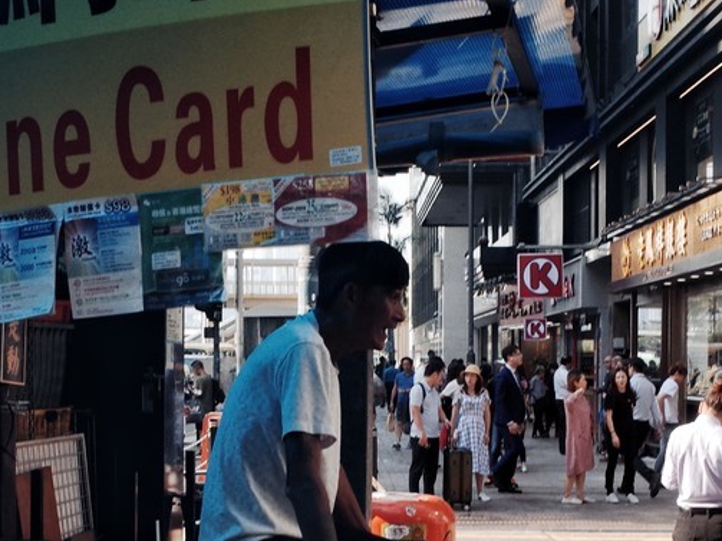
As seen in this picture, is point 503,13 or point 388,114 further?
point 388,114

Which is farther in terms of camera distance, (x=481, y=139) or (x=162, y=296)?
(x=481, y=139)

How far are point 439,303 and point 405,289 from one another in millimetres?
56356

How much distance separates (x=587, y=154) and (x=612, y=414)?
16544 millimetres

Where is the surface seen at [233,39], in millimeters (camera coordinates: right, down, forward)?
(-276, -497, 2484)

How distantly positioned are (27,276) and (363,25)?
1333mm

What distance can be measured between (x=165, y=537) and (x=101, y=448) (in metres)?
0.65

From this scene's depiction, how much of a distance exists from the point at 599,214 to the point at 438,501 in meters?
25.6

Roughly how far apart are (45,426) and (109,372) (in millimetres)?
663

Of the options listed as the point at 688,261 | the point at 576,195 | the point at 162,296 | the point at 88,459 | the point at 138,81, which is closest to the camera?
the point at 138,81

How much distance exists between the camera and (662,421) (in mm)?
18216

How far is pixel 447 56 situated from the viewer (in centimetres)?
609

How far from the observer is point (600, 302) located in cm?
3082

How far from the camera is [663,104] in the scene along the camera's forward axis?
2425cm

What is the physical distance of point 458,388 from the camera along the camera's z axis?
1721 cm

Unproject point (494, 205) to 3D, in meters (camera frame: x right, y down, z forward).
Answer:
(5.94, -2.82, 50.28)

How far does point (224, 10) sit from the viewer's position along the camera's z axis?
2488 mm

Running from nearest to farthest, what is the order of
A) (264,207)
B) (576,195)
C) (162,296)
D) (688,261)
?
(264,207) < (162,296) < (688,261) < (576,195)

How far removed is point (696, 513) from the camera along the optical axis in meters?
6.59

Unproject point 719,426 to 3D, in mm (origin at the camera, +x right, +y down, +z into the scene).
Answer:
(2203, 961, 6816)

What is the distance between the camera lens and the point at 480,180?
38.5 m

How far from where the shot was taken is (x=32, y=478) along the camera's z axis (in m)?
5.10

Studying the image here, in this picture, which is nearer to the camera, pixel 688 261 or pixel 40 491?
pixel 40 491
